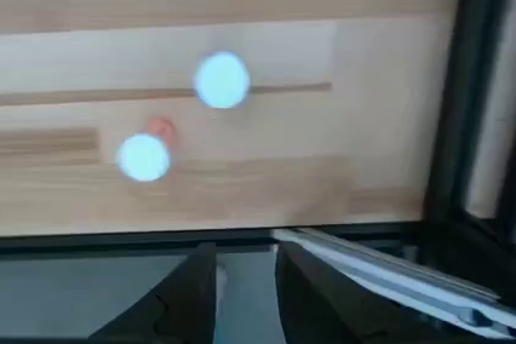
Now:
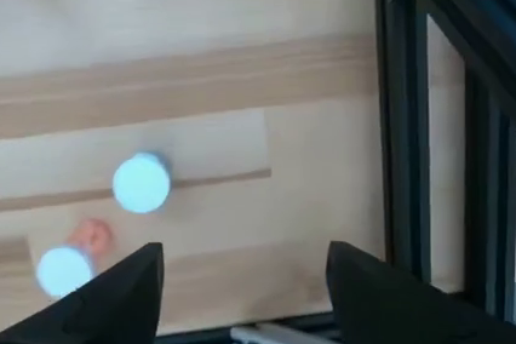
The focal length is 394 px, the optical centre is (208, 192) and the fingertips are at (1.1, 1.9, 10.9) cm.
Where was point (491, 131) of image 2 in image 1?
out of view
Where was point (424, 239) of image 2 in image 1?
[468, 165]
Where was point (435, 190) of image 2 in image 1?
[489, 118]
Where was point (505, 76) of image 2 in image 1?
out of view
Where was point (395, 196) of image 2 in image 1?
[447, 121]
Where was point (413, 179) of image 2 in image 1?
[469, 105]
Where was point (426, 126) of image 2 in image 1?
[495, 51]
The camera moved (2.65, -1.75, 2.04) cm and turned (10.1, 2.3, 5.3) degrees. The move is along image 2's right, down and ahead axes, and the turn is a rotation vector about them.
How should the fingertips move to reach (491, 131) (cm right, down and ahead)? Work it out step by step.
Match in image 1: out of view, so can't triangulate
Depth ≈ 23.3 cm
Right of the camera ≈ 17.0 cm
Down from the camera ≈ -3.6 cm
From the fingertips = (right, down, depth) - fingertips = (17.0, -3.6, 23.3) - (1.1, 1.9, 10.9) = (15.9, -5.5, 12.4) cm
Would the fingertips close on that exact spot? no
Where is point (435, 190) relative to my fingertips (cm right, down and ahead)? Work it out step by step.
Match in image 1: (489, 118)
Lens distortion: small, but the shift is too small to rely on once the turn is undone
Depth ≈ 25.2 cm
Right of the camera ≈ 14.7 cm
Down from the camera ≈ -0.1 cm
From the fingertips = (right, down, depth) - fingertips = (14.7, -0.1, 25.2) - (1.1, 1.9, 10.9) = (13.6, -2.0, 14.3) cm
Would the fingertips close on that exact spot? no
